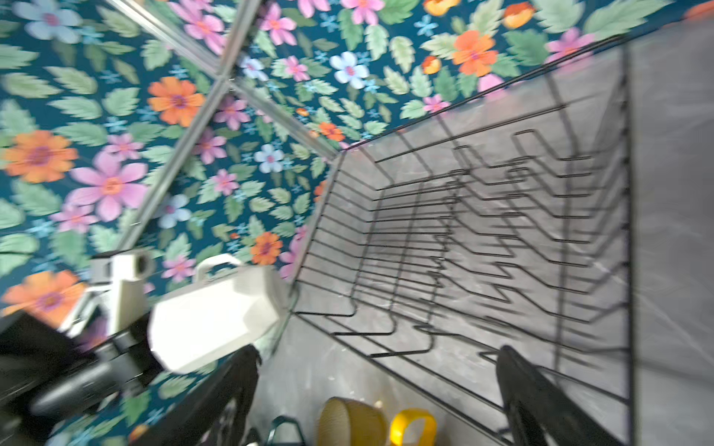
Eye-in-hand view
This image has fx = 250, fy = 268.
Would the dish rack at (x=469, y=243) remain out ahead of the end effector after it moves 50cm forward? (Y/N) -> N.
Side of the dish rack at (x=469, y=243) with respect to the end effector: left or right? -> Aligning the TCP with the dish rack at (x=469, y=243) requires a shift to the right.
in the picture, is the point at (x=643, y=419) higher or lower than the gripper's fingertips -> The point at (x=643, y=419) is lower in the picture.
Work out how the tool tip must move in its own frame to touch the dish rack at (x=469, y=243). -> The fingertips will meet the dish rack at (x=469, y=243) after a gripper-frame move of 14.7cm right, 11.8cm down and 25.4cm forward.
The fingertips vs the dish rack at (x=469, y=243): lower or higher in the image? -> In the image, the fingertips appear lower than the dish rack at (x=469, y=243).
